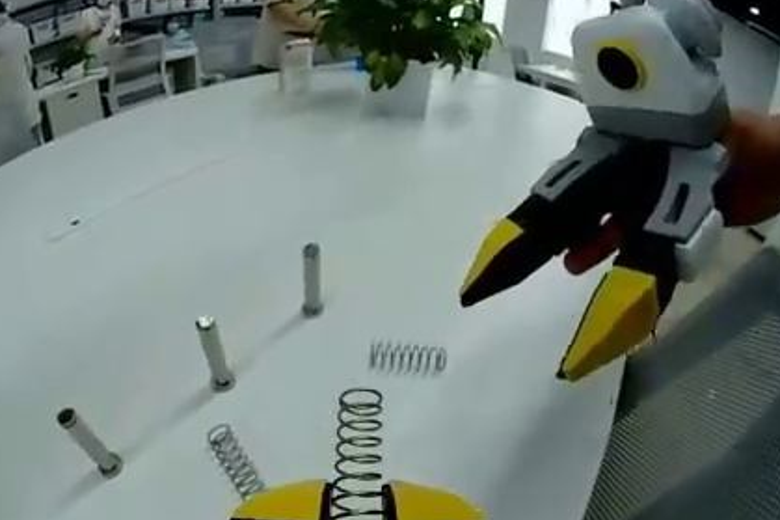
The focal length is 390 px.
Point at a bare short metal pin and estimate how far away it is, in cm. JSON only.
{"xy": [207, 327], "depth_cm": 20.8}
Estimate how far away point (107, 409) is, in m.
0.22
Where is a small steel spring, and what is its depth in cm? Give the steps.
Pixel: (393, 358)
Opposite edges: (369, 357), (445, 357)
Apparent size = 445 - 369 = 76 px
True size ~ 5.4 cm
Depth = focal length * true size / apparent size = 390 * 5.4 / 76 = 27.7 cm
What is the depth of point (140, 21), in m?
3.39
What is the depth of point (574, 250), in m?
0.20
